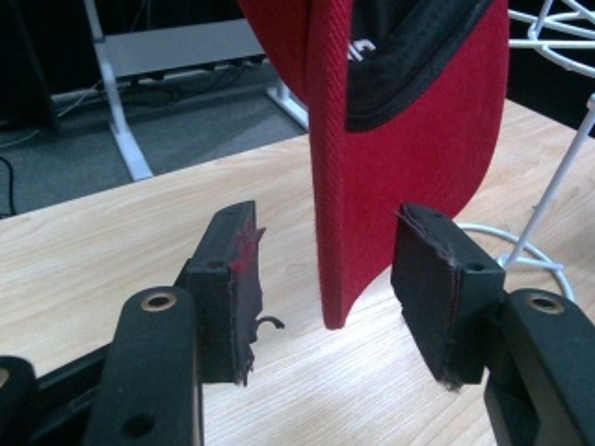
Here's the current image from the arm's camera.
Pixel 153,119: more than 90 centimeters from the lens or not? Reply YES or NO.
YES
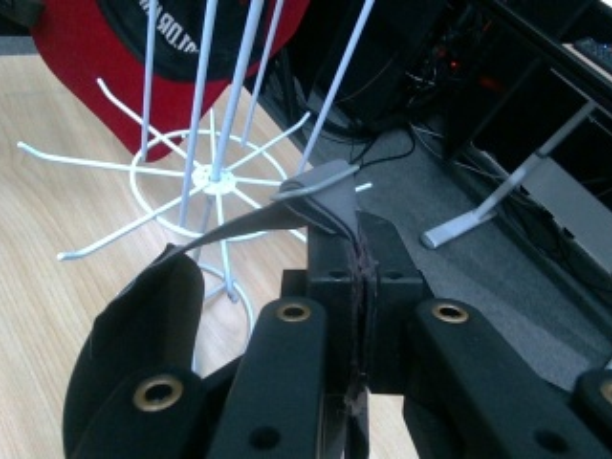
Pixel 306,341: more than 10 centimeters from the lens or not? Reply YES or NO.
NO
